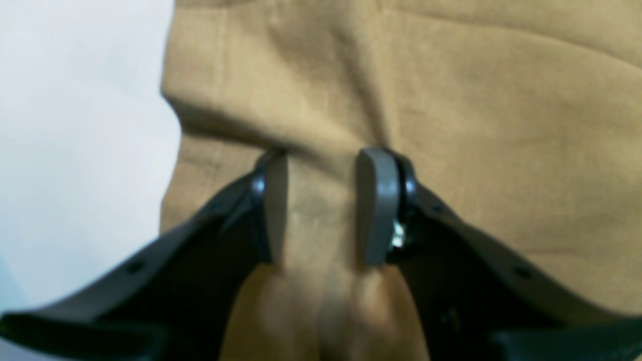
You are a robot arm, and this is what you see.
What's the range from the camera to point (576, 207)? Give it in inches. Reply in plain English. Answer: Along the camera's viewing axis, point (576, 207) is 4.8 in out.
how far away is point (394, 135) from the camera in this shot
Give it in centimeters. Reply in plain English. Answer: Point (394, 135) is at a depth of 11.9 cm.
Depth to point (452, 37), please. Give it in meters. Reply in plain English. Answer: The distance from the camera to point (452, 37) is 0.123 m.
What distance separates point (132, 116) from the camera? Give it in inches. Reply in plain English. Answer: From the lens, point (132, 116) is about 4.8 in away.
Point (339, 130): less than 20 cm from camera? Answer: Yes
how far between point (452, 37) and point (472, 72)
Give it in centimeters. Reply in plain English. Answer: Going straight from point (452, 37) to point (472, 72) covers 1.8 cm.
